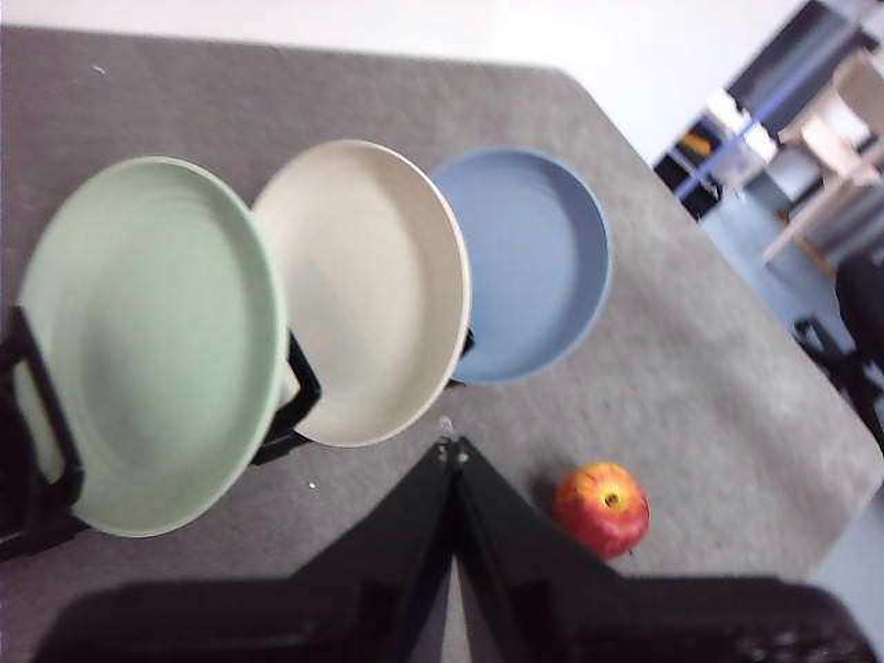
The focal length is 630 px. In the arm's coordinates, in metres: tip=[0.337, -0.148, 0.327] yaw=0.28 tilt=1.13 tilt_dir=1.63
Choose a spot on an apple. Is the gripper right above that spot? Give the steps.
Apple: at (600, 504)
Spot straight below the gripper: below the picture
Offset right in the picture ≈ 0.245 m
Offset up in the picture ≈ 0.160 m
Picture right, in the arm's axes = (cos(yaw), sin(yaw)) = (cos(0.28), sin(0.28)) = (0.961, 0.276)
Picture up, in the arm's axes = (-sin(yaw), cos(yaw)) = (-0.276, 0.961)
Move = offset right * picture right + offset up * picture up = 0.245 * (0.961, 0.276) + 0.160 * (-0.276, 0.961) = (0.191, 0.221) m
New position = tip + move = (0.337, -0.148) + (0.191, 0.221) = (0.528, 0.073) m
Distance to move = sqrt(0.191^2 + 0.221^2) = 0.292 m
Lined up (within 0.02 m)? 0.292 >= 0.02, so no
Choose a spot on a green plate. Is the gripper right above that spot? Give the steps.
Green plate: at (152, 297)
Spot straight below the gripper: below the picture
Offset right in the picture ≈ -0.093 m
Offset up in the picture ≈ 0.194 m
Picture right, in the arm's axes = (cos(yaw), sin(yaw)) = (cos(0.28), sin(0.28)) = (0.961, 0.276)
Picture up, in the arm's axes = (-sin(yaw), cos(yaw)) = (-0.276, 0.961)
Move = offset right * picture right + offset up * picture up = -0.093 * (0.961, 0.276) + 0.194 * (-0.276, 0.961) = (-0.143, 0.161) m
New position = tip + move = (0.337, -0.148) + (-0.143, 0.161) = (0.194, 0.013) m
Distance to move = sqrt((-0.143)^2 + 0.161^2) = 0.215 m
Lined up (within 0.02 m)? 0.215 >= 0.02, so no
